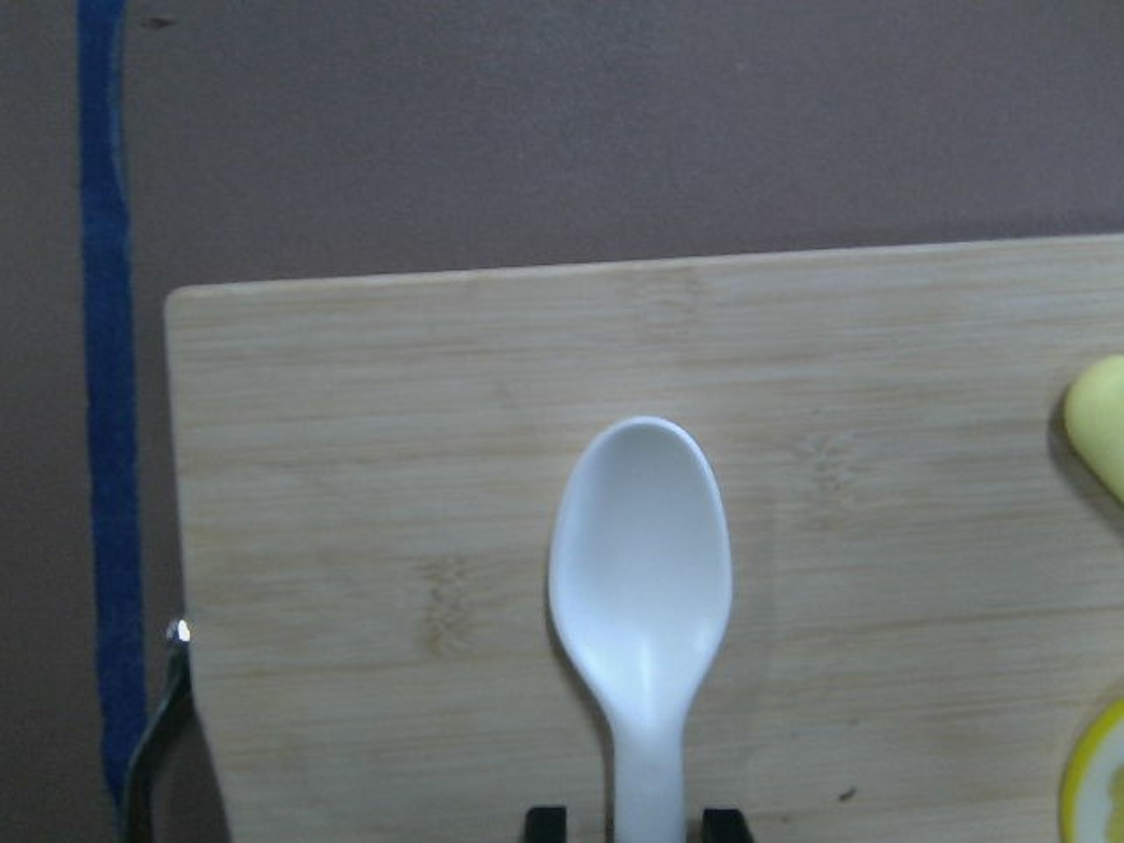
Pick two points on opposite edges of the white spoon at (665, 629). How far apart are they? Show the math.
Actual size ≈ 3.1 cm
Edge pixels: (554, 629), (726, 629)
Size in the image = 726 - 554 = 172 px
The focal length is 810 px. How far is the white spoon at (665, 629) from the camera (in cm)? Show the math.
Depth = focal length · actual size / size in the image = 810 · 3.1 / 172 = 14.6 cm
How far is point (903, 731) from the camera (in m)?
0.159
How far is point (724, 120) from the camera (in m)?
0.166
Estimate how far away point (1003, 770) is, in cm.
16.0
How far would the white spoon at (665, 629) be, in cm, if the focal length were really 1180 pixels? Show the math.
Depth = focal length · actual size / size in the image = 1180 · 3.1 / 172 = 21.3 cm
